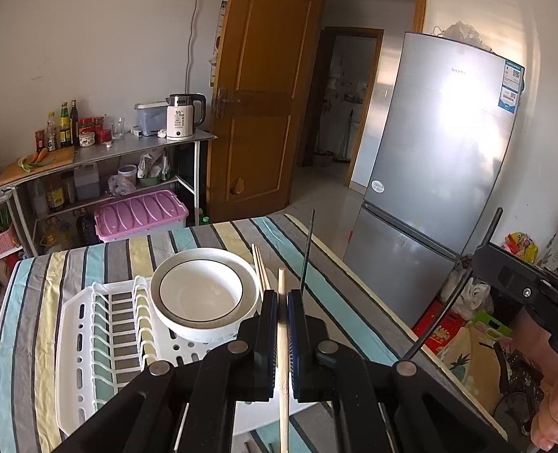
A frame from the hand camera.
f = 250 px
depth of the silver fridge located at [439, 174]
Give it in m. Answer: approximately 0.772 metres
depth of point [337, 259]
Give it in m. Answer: approximately 0.559 metres
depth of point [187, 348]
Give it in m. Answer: approximately 0.316 metres
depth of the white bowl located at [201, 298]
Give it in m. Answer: approximately 0.349 metres
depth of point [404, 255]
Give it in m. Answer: approximately 0.961 metres
